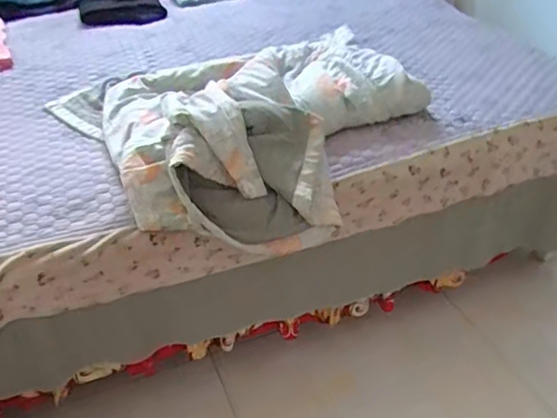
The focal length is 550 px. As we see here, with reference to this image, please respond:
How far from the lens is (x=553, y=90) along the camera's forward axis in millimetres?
1547

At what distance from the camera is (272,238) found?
118.9cm

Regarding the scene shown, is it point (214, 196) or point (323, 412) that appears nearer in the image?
point (214, 196)

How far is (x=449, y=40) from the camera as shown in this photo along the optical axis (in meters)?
1.79

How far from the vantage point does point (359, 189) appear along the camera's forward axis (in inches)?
51.00

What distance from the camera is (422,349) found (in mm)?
1589

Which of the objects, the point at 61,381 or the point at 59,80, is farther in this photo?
the point at 59,80

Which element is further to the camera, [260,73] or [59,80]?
[59,80]

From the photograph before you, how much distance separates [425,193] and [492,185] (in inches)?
8.65

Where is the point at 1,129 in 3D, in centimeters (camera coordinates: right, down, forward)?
(-78.3, -22.6, 154.2)

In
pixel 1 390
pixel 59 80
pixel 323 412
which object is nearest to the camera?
pixel 1 390

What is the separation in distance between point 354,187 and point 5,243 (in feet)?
2.52

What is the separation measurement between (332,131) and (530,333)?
129.9 cm

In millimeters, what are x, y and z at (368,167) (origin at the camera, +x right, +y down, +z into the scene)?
(219, -100, 1322)

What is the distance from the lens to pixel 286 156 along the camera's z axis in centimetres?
118.1

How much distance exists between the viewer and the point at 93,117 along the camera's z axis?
1506 millimetres

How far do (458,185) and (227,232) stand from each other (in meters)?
0.62

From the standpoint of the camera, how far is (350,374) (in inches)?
58.95

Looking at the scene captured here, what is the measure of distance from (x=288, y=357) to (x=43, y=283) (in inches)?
27.09

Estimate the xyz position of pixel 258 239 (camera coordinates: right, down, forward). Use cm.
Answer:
(-4.4, 6.7, 118.3)

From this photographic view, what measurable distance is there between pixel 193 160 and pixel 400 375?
872mm

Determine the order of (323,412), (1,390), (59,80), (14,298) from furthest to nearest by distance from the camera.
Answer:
(59,80)
(323,412)
(1,390)
(14,298)

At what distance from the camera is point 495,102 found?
4.946ft
